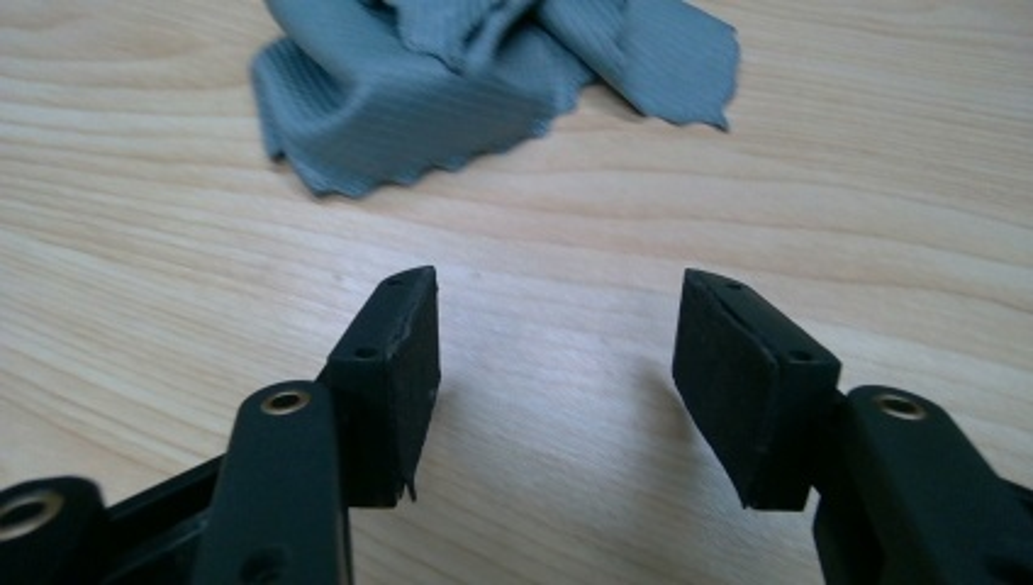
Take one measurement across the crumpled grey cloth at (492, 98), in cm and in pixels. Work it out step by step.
Physical size ≈ 13.8 cm
Endpoints: (257, 98), (732, 98)
Size in pixels = 732 - 257 = 475 px
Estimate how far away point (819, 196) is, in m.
0.139
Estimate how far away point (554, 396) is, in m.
0.111
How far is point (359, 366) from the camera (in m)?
0.066
